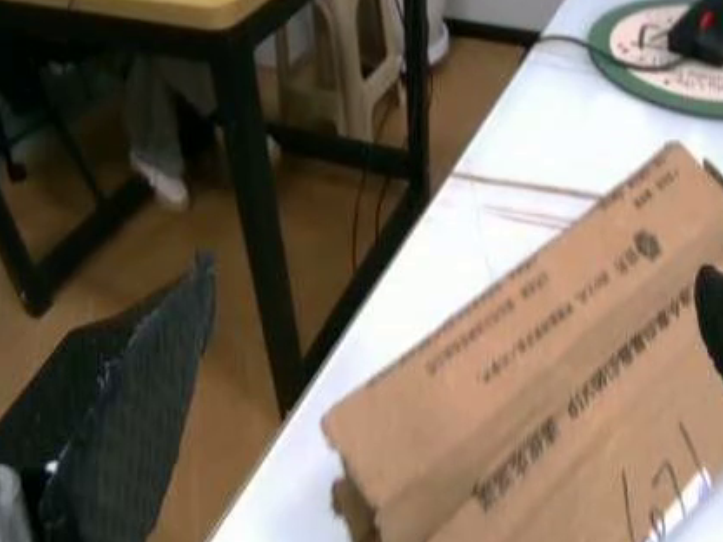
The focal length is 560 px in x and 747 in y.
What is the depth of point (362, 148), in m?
1.75
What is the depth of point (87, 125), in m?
2.25
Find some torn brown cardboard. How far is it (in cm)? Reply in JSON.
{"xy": [423, 429], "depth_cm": 20.2}
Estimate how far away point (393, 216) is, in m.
1.65
